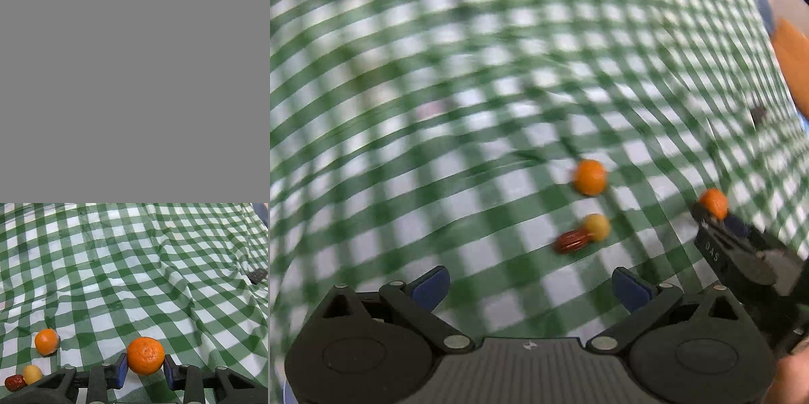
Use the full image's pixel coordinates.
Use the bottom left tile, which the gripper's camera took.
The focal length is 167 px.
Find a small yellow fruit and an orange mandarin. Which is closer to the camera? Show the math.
Small yellow fruit: at (32, 374), depth ~ 15.2 cm
Orange mandarin: at (145, 355), depth ~ 12.9 cm
Depths: 12.9 < 15.2
Closer: orange mandarin
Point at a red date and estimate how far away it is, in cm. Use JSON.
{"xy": [15, 382], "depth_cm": 13.9}
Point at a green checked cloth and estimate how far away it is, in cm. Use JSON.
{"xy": [147, 258], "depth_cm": 40.5}
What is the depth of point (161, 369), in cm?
17.6
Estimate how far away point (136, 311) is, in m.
0.27
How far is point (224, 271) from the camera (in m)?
0.39
